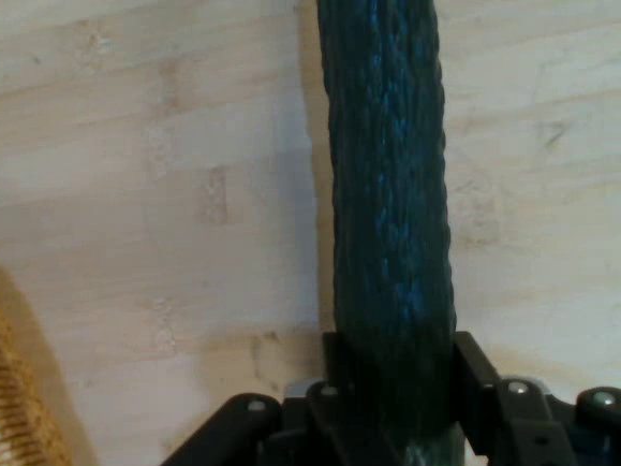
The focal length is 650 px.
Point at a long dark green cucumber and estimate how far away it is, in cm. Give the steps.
Location: (396, 317)
Opposite edges: (336, 237), (448, 231)
Span in pixels = √((448 − 336)² + (237 − 231)²) = 112 px
Real span ≈ 3.0 cm
Distance from the camera = focal length × real span ÷ span in pixels = 650 × 3.0 ÷ 112 = 17.4 cm
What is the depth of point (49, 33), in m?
0.275
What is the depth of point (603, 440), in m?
0.134
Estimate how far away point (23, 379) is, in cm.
20.4
